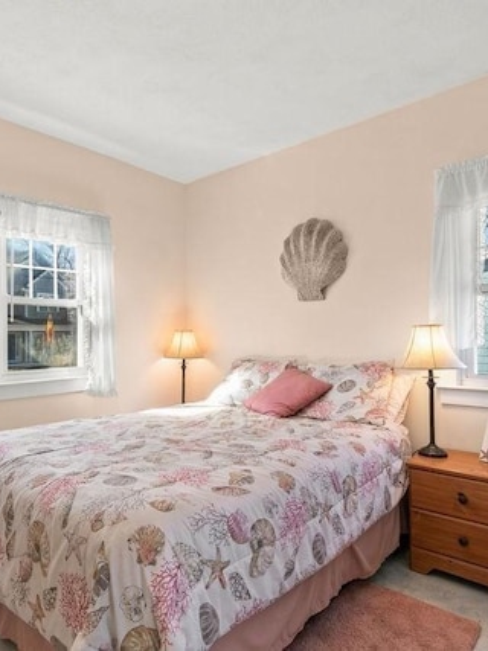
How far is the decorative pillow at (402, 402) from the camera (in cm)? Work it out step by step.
Endpoints: (407, 373), (390, 424)
True span ≈ 31.6 cm
Span in the image = √((407 - 390)² + (424 - 373)²) = 54 px
Focal length ≈ 460 px
Distance from the camera = focal length × true span / span in the image = 460 × 31.6 / 54 = 269.2 cm
